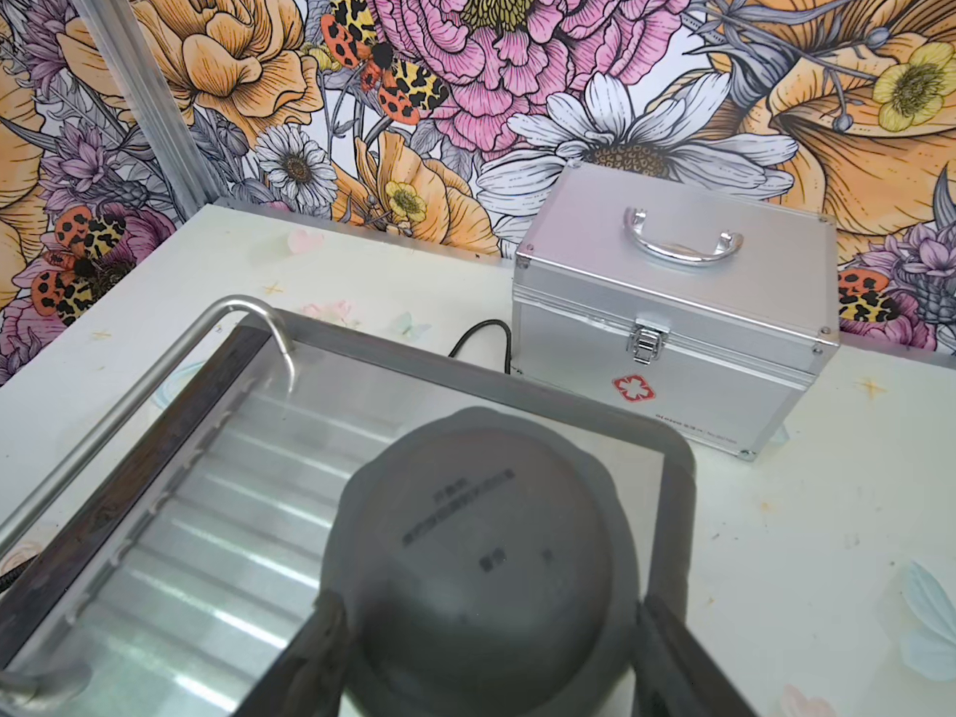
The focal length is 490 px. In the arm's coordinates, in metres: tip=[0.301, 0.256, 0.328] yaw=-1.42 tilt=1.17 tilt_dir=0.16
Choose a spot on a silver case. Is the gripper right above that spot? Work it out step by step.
Silver case: pixel (744, 313)
Where the gripper would land: (494, 616)
Error right in the picture ≈ 0.190 m
Error up in the picture ≈ 0.239 m
Picture right, in the arm's axes = (cos(yaw), sin(yaw)) = (cos(-1.42), sin(-1.42)) = (0.150, -0.989)
Picture up, in the arm's axes = (-sin(yaw), cos(yaw)) = (0.989, 0.150)
Move = error right × picture right + error up × picture up = 0.190 × (0.150, -0.989) + 0.239 × (0.989, 0.150) = (0.265, -0.152) m
Target = tip + move = (0.301, 0.256) + (0.265, -0.152) = (0.566, 0.104) m
Length of the move = √(0.265² + (-0.152)²) = 0.305 m
Lined up (within 0.02 m)? 0.305 ≥ 0.02, so no
